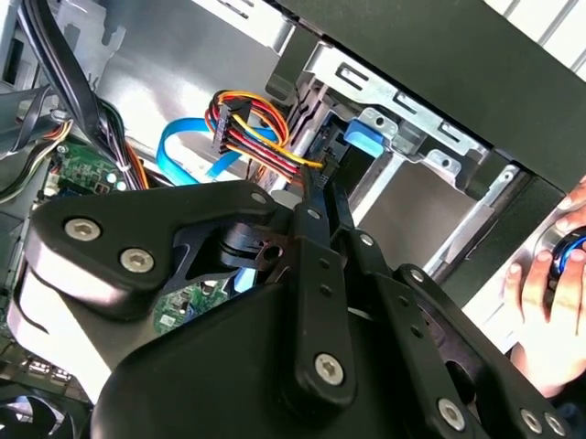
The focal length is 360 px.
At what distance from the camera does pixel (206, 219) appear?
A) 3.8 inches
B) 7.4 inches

A)

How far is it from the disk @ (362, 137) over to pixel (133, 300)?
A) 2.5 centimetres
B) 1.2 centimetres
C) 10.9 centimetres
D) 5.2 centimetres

C)

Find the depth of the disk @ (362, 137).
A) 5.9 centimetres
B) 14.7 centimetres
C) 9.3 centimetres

B)

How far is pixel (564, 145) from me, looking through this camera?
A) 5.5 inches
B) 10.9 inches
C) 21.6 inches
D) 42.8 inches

A)

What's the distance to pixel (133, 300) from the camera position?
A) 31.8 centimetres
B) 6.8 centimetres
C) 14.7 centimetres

B)

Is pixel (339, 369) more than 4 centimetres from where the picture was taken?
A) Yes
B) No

A)

